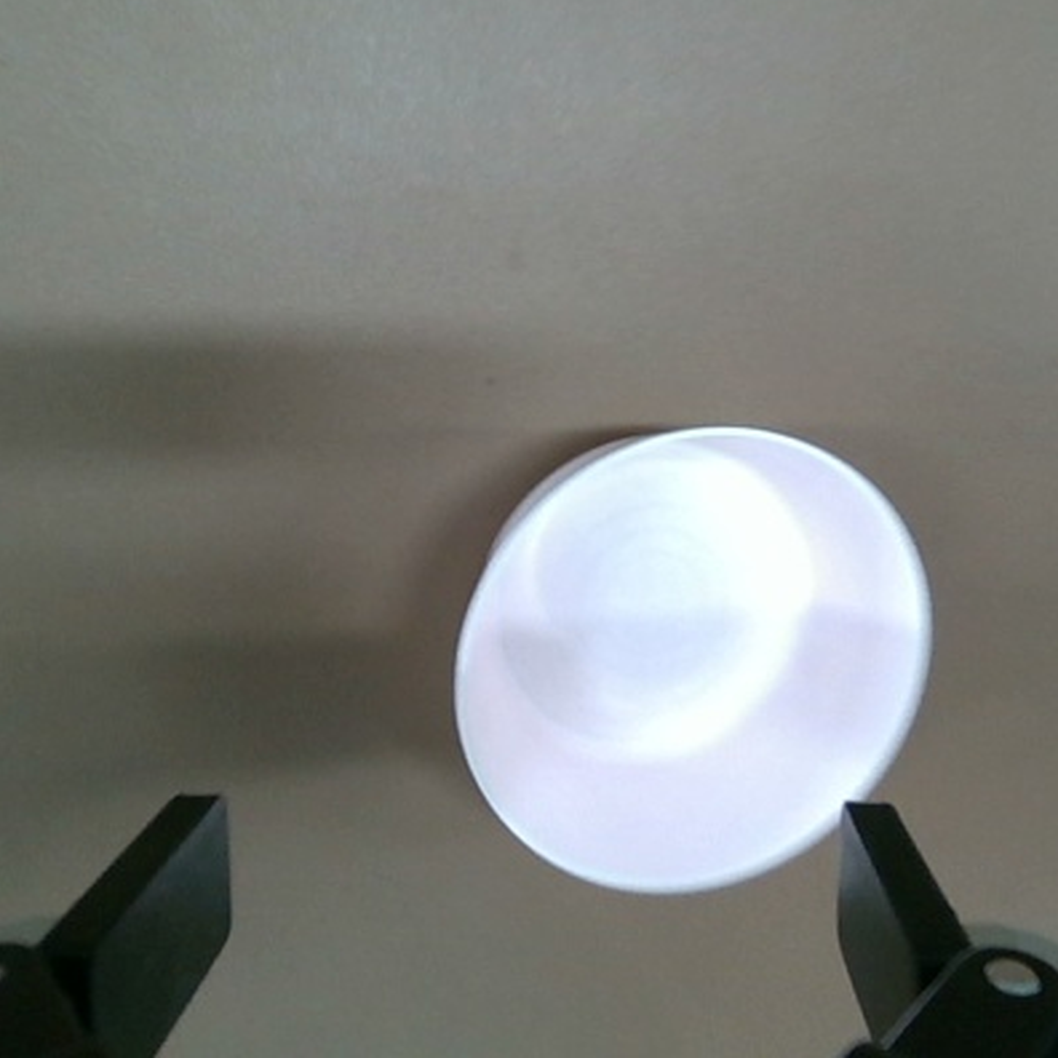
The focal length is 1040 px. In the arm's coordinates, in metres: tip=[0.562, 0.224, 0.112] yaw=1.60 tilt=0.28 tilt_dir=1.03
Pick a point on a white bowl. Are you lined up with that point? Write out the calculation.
White bowl: at (693, 669)
Going straight down, the gripper lands at: (456, 554)
Error right in the picture ≈ 0.067 m
Error up in the picture ≈ -0.042 m
Picture right, in the arm's axes = (cos(yaw), sin(yaw)) = (cos(1.60), sin(1.60)) = (-0.029, 1.000)
Picture up, in the arm's axes = (-sin(yaw), cos(yaw)) = (-1.000, -0.029)
Move = error right × picture right + error up × picture up = 0.067 × (-0.029, 1.000) + (-0.042) × (-1.000, -0.029) = (0.040, 0.068) m
Goal = tip + move = (0.562, 0.224) + (0.040, 0.068) = (0.602, 0.292) m
Distance to move = √(0.040² + 0.068²) = 0.079 m
Lined up (within 0.02 m)? 0.079 ≥ 0.02, so no
